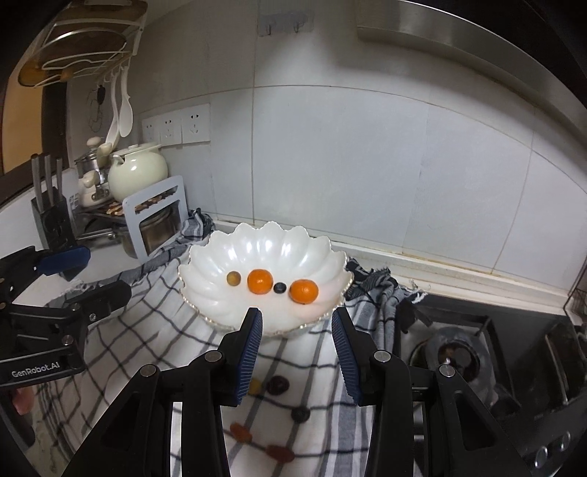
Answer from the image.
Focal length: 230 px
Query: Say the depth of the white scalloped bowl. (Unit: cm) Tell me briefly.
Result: The depth is 46.3 cm.
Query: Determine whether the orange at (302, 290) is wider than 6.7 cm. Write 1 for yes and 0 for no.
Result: 0
